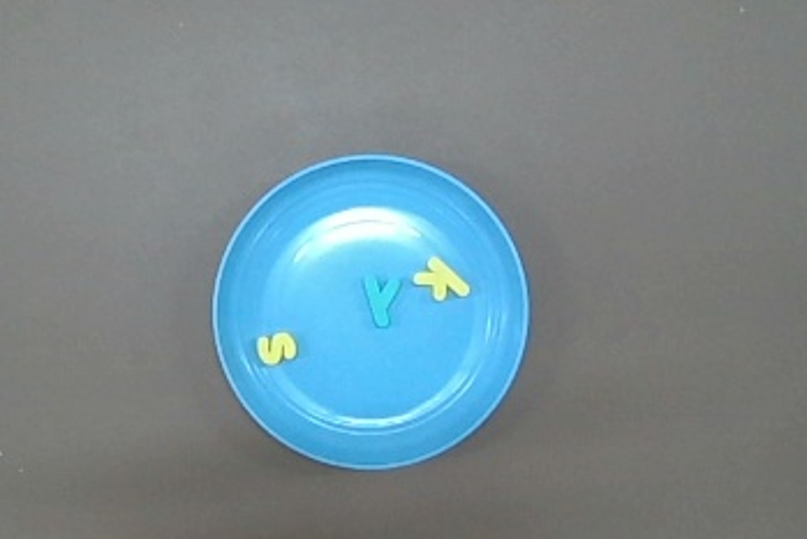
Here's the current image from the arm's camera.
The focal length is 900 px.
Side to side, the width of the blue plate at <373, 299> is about 197 mm.
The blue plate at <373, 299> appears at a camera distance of 575 mm.
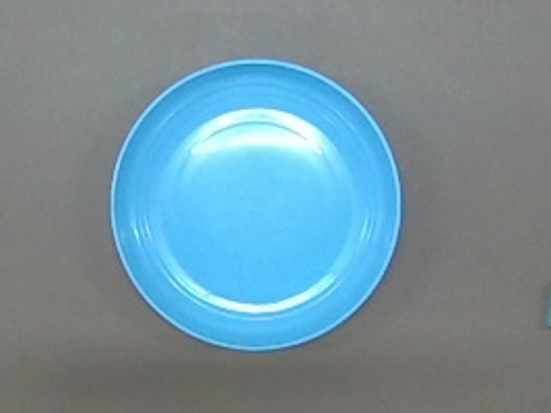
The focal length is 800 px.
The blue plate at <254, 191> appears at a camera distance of 560 mm.
